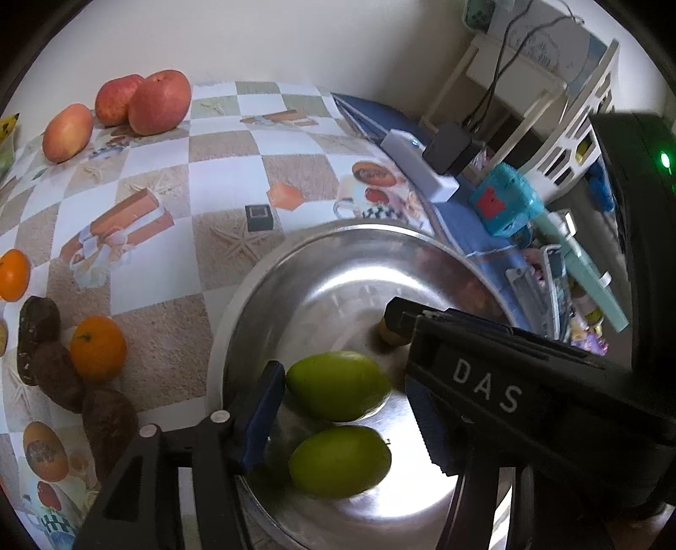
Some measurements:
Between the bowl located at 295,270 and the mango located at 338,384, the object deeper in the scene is the bowl.
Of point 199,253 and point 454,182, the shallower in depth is point 199,253.
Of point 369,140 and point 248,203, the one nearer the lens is point 248,203.
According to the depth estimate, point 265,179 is eight inches from the camera.
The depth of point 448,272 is eight inches.
